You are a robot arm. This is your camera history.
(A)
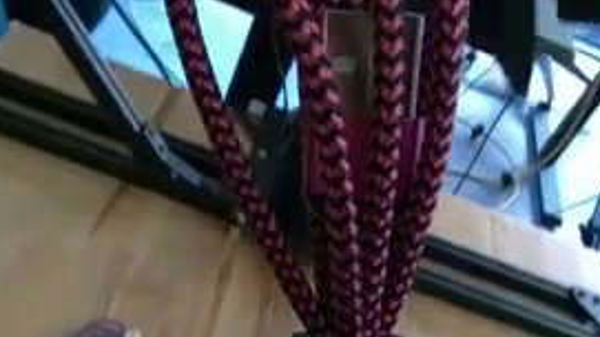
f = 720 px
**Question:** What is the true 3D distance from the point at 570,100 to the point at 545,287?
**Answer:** 253.5 centimetres

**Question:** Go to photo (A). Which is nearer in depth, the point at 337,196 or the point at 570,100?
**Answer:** the point at 337,196

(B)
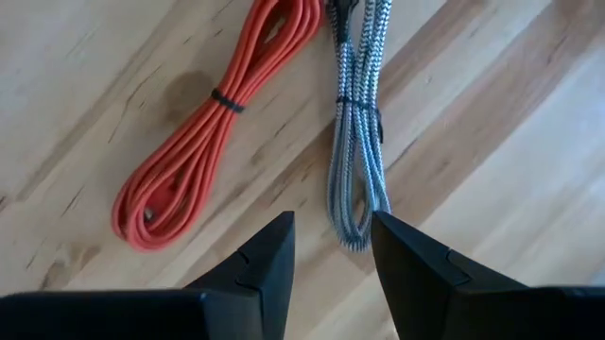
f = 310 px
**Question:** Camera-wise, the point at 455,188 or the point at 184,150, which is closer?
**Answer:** the point at 184,150

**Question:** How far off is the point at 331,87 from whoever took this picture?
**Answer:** 16.7 centimetres

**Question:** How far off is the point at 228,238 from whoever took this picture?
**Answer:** 17.8 centimetres

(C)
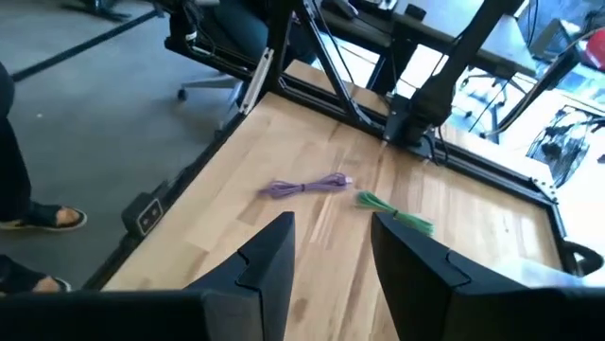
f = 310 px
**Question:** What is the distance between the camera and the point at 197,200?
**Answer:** 51.1 centimetres

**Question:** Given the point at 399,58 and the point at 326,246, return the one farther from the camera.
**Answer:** the point at 399,58

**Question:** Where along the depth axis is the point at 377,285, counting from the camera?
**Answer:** 49.4 centimetres

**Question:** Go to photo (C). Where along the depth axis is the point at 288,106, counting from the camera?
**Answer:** 73.3 centimetres

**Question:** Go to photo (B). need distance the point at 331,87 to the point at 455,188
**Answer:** 10.1 centimetres

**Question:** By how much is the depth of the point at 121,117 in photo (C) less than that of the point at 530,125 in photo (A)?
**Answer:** 133.0 centimetres

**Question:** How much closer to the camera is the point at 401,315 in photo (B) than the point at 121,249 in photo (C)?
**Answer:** 34.8 centimetres

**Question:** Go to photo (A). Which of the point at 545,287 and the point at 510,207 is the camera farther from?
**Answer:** the point at 510,207

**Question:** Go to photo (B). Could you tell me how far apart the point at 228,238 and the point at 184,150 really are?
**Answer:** 5.8 centimetres

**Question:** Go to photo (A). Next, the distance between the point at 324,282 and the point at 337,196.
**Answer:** 1.2 centimetres

